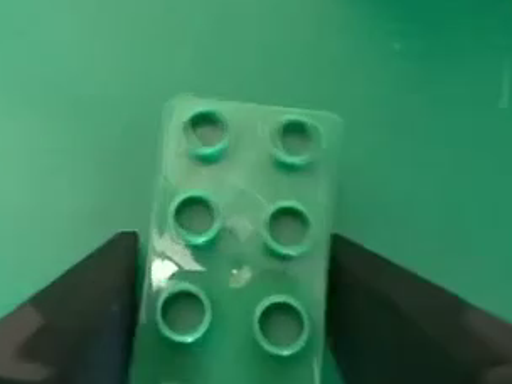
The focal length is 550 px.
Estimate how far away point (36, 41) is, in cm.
12.6
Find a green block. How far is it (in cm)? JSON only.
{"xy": [229, 339], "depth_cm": 8.5}
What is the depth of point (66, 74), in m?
0.123
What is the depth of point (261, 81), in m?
0.122
